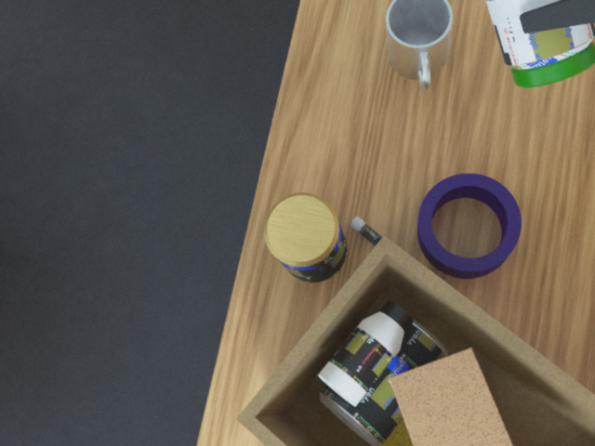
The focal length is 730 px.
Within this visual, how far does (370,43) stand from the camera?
0.86m

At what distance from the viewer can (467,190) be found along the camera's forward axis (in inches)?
30.29

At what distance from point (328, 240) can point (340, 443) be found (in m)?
0.22

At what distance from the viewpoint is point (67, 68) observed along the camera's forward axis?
5.516 ft

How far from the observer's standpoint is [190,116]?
5.277ft

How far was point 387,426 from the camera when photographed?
25.76 inches

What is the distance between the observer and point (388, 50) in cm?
82.3

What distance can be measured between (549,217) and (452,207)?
103 mm

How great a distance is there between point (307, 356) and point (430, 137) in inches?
12.53

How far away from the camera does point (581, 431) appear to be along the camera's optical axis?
72.3cm

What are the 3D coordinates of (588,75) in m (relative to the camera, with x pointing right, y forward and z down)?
(0.324, 0.809, -0.164)

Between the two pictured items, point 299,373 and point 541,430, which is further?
point 541,430

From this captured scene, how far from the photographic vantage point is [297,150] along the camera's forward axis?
0.84 m

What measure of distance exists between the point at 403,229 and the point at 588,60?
308mm

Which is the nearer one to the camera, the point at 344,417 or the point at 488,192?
the point at 344,417

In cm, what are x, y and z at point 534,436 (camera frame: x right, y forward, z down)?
(23.7, 72.8, 21.4)
